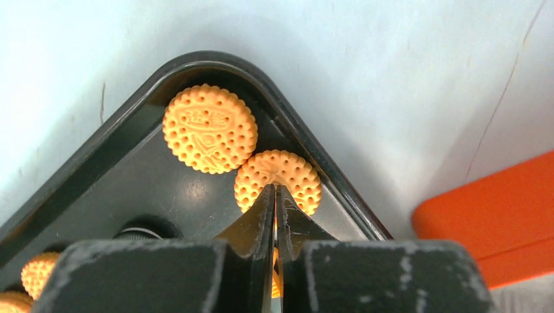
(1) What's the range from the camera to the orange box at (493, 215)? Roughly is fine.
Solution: Maybe 14 centimetres.
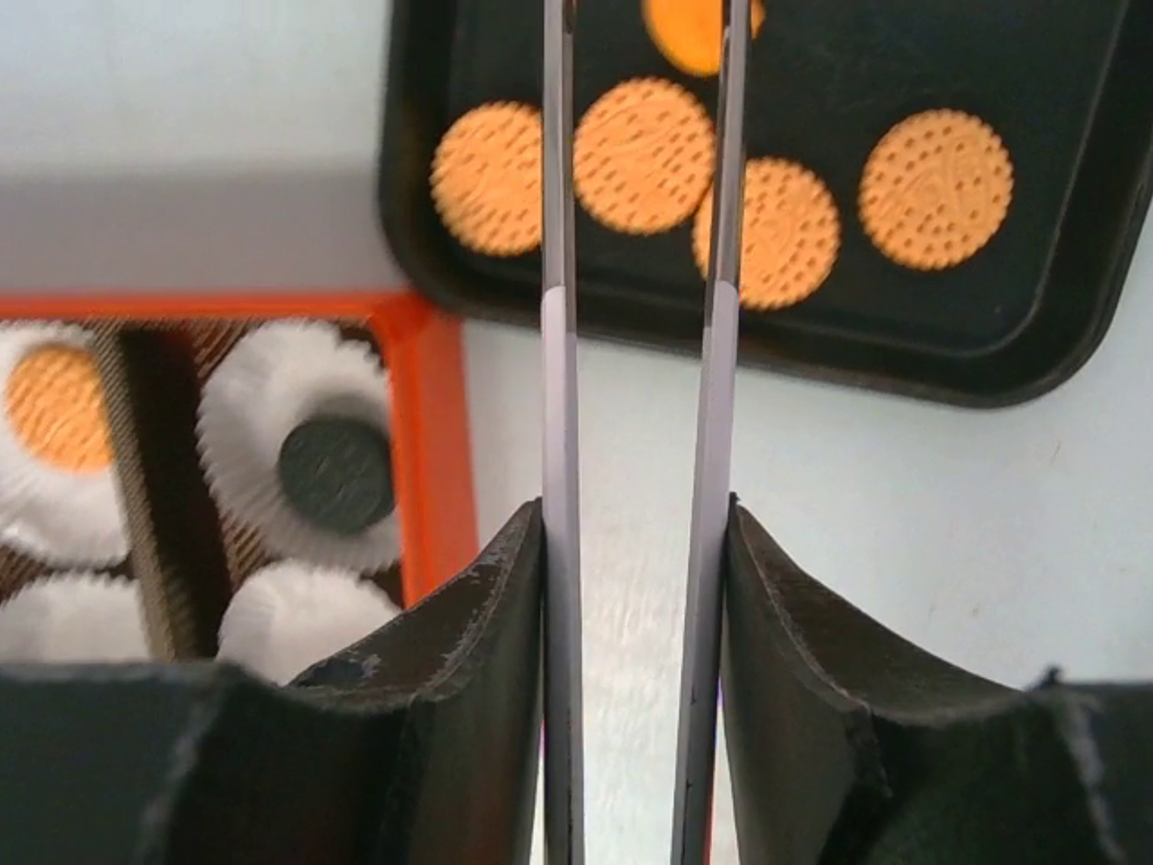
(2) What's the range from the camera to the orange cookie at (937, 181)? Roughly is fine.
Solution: Maybe 25 centimetres.
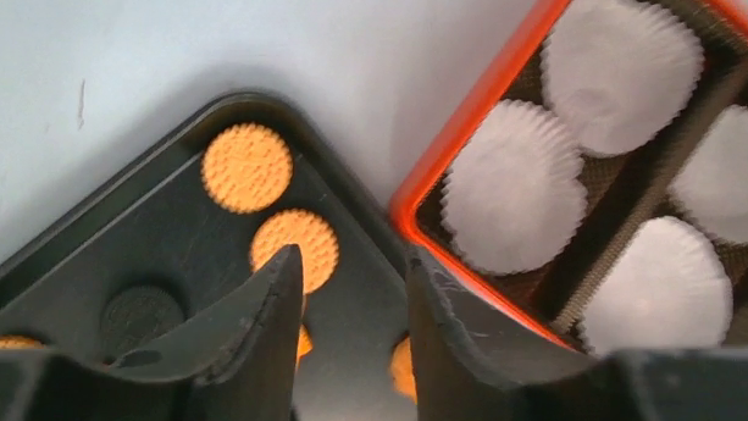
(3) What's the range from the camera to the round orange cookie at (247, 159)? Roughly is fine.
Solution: Maybe 30 centimetres.
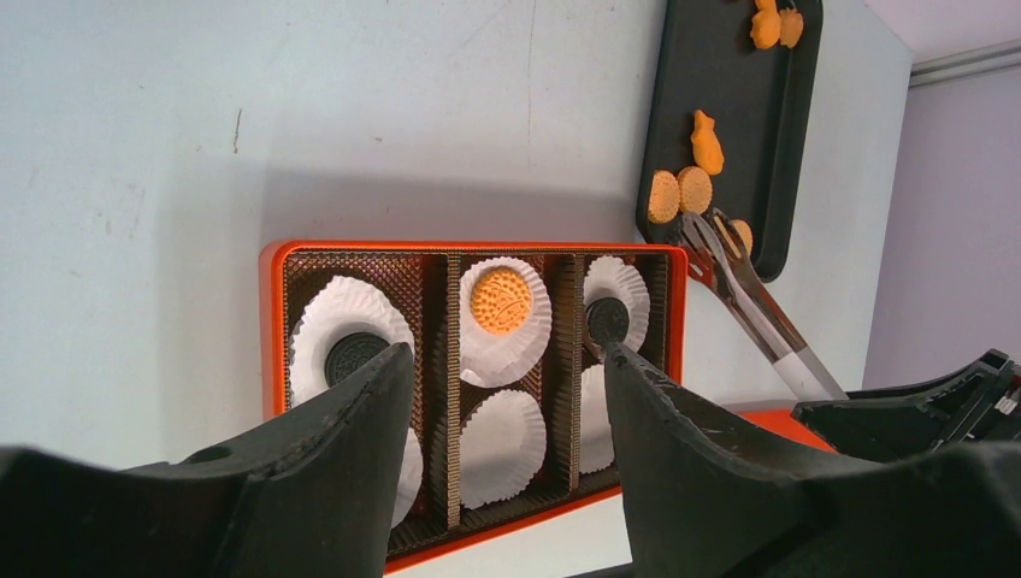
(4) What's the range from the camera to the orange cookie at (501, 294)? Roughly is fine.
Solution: Maybe 38 centimetres.
